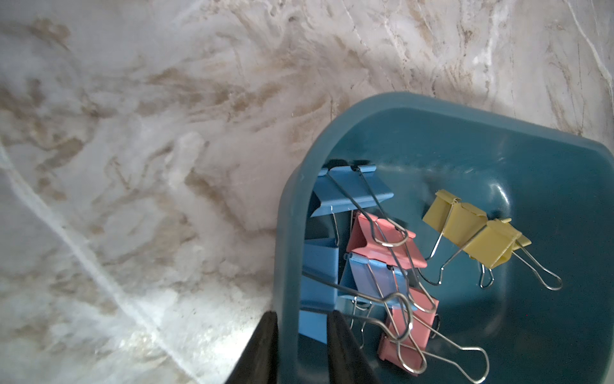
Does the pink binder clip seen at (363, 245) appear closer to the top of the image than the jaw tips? yes
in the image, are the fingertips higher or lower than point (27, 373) higher
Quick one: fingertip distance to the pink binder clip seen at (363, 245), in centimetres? 5 centimeters
